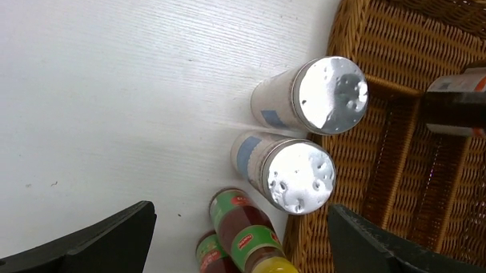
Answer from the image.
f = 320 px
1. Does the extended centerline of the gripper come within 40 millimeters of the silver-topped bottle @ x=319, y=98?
nope
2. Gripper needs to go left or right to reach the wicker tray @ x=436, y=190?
For the wicker tray @ x=436, y=190, it's right.
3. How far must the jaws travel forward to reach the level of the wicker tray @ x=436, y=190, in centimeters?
Roughly 16.6 centimeters.
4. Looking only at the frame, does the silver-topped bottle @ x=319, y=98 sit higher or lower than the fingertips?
In the frame, the silver-topped bottle @ x=319, y=98 appears higher than the fingertips.
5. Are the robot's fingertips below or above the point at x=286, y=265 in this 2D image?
The robot's fingertips appear above the point at x=286, y=265 in the 2D image.
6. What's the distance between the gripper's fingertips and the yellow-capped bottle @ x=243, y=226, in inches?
Around 4.7 inches, I'd say.
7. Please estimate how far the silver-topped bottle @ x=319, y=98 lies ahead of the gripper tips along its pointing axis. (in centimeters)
It's 10.8 centimeters.
